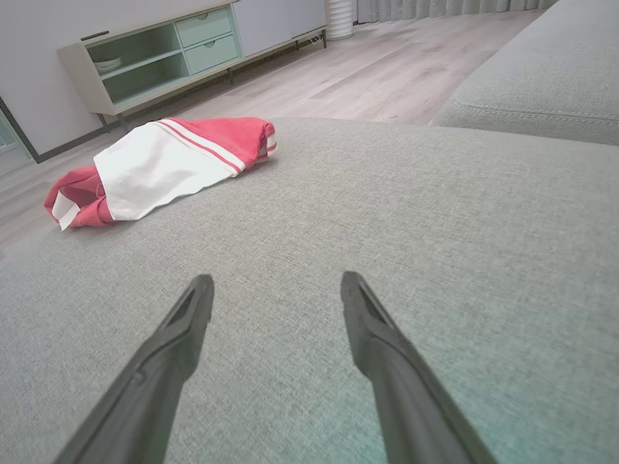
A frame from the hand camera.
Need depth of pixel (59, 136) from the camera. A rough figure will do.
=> around 180 cm
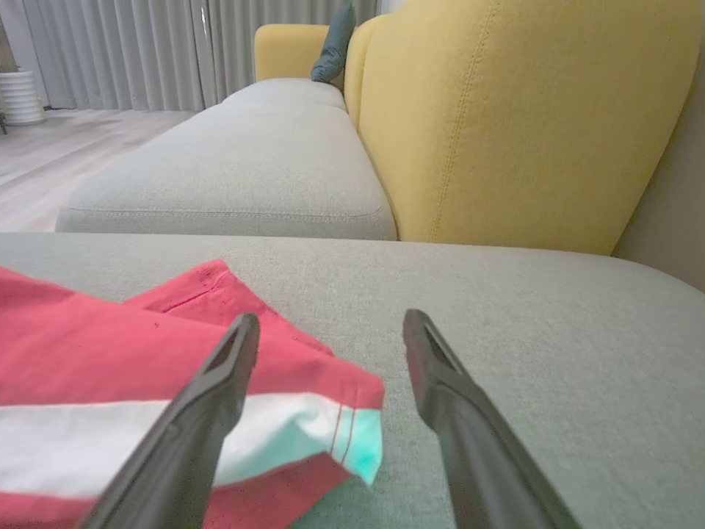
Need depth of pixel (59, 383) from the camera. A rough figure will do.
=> around 14 cm
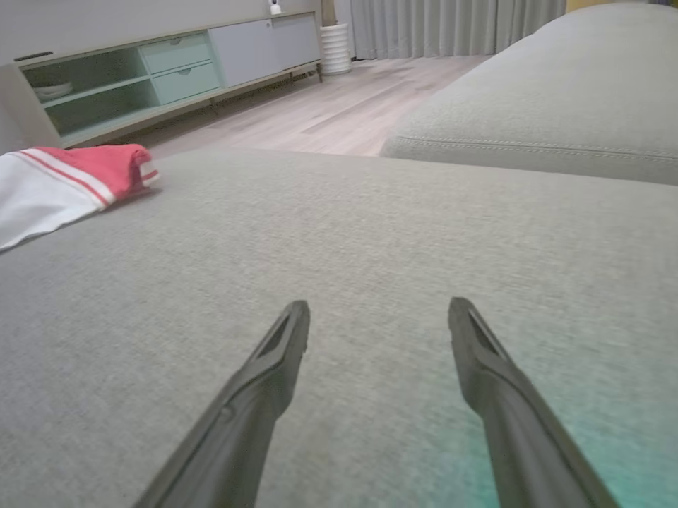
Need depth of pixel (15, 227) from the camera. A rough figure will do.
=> around 29 cm
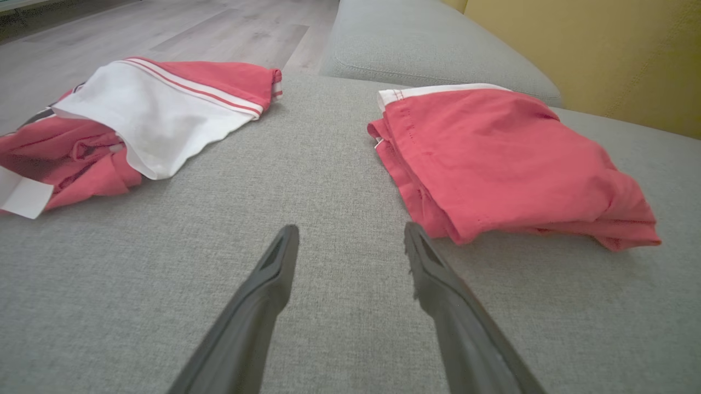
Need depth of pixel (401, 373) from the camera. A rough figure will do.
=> around 13 cm
